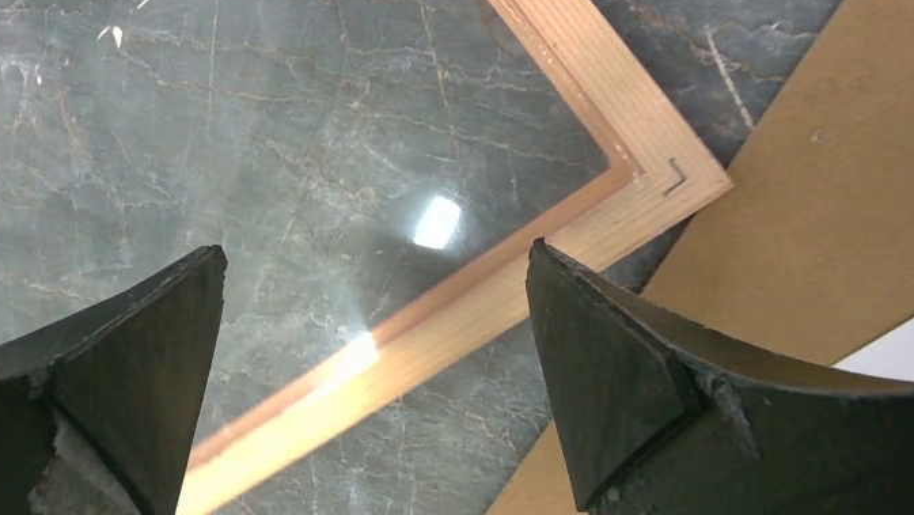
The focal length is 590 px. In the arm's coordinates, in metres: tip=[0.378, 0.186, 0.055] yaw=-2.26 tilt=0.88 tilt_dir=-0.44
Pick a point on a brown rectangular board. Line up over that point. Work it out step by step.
Brown rectangular board: at (812, 260)
Spot straight below the gripper: (414, 235)
Offset right in the picture ~ 0.113 m
Offset up in the picture ~ -0.003 m
Picture right, in the arm's axes = (cos(yaw), sin(yaw)) = (cos(-2.26), sin(-2.26)) = (-0.636, -0.772)
Picture up, in the arm's axes = (-sin(yaw), cos(yaw)) = (0.772, -0.636)
Move = offset right * picture right + offset up * picture up = 0.113 * (-0.636, -0.772) + (-0.003) * (0.772, -0.636) = (-0.074, -0.085) m
Goal = tip + move = (0.378, 0.186) + (-0.074, -0.085) = (0.304, 0.101) m
Distance to move = sqrt((-0.074)**2 + (-0.085)**2) = 0.113 m
Lined up before moving (within 0.02 m)? 0.113 >= 0.02, so no
